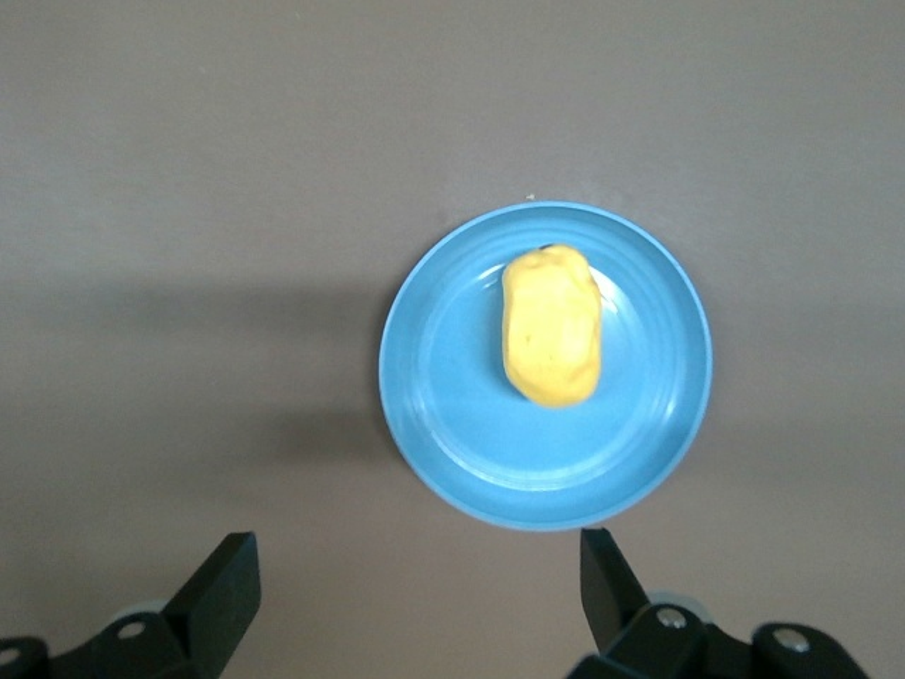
The side offset from the fingertips to the plate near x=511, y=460 works out to 5 cm to the right.
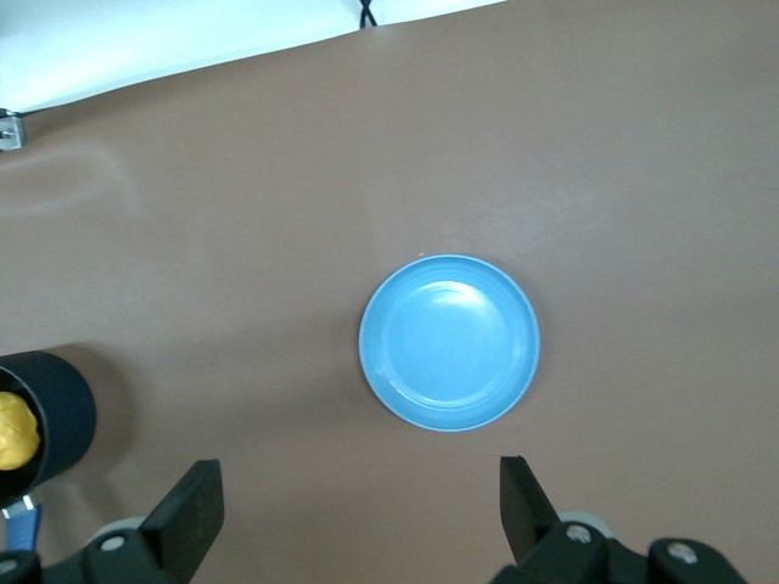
The side offset from the fingertips to the plate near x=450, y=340 works out to 8 cm to the right.
